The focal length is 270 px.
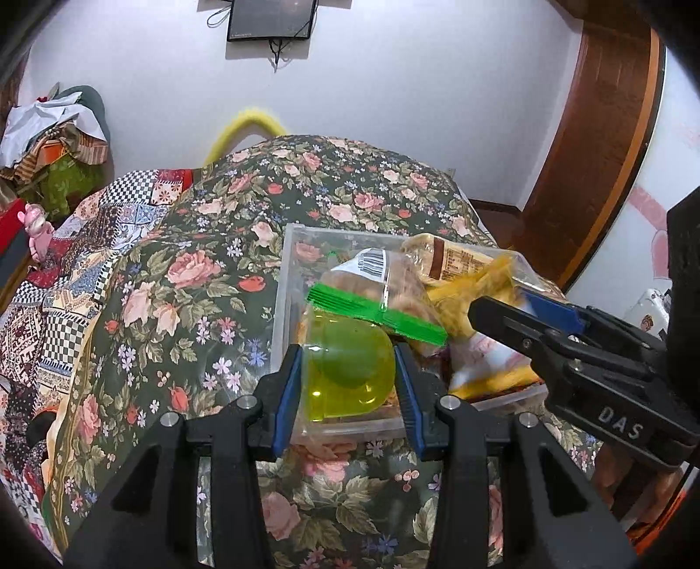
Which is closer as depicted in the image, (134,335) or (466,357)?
(466,357)

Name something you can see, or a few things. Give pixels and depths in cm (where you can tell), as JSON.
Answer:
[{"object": "dark floral bedspread", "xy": [183, 280], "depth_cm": 24.2}, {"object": "translucent green dome-shaped jelly cup", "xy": [347, 370], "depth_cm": 10.5}, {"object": "clear plastic storage box", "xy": [284, 315]}]

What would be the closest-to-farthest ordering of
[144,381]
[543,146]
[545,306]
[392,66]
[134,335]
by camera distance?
[545,306], [144,381], [134,335], [392,66], [543,146]

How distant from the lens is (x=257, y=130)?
1194mm

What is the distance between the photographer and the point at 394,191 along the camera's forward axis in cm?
57.4

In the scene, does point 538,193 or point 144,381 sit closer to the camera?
point 144,381

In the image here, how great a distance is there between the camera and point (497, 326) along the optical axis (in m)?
0.117

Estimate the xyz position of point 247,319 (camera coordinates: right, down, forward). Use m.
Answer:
(-0.092, 0.033, 0.227)

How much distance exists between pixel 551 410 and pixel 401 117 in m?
1.626

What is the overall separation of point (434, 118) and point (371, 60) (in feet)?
1.741

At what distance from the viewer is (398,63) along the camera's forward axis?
1073mm

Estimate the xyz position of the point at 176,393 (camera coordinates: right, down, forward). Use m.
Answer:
(-0.137, 0.087, 0.165)

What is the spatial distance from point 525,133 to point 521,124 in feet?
0.319

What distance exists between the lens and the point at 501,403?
0.442 feet

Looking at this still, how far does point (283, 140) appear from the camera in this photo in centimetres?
60.0

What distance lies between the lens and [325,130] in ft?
4.290

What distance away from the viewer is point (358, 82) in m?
1.133

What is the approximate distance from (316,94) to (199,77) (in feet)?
2.065
